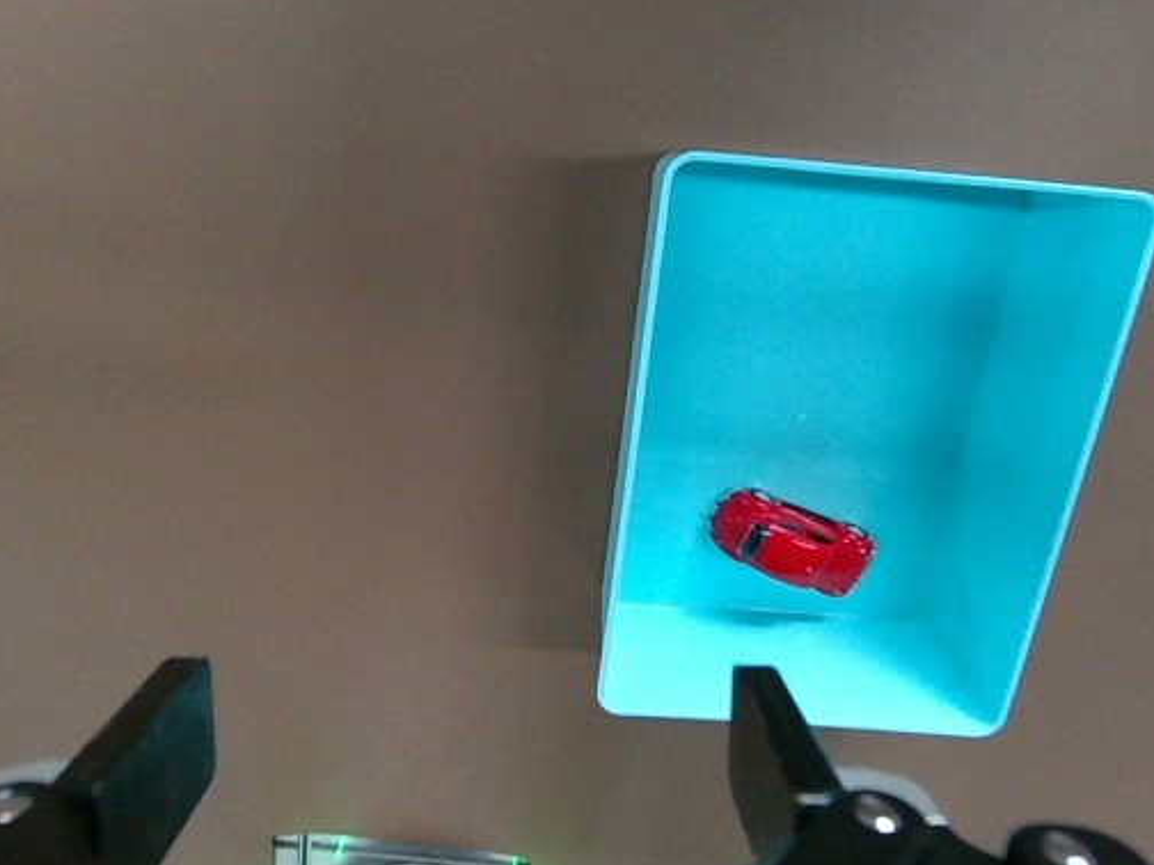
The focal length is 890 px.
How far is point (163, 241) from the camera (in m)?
0.510
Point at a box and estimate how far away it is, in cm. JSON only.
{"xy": [1070, 474], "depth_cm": 46.6}
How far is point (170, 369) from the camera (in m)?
0.535
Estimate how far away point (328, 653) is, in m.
0.596
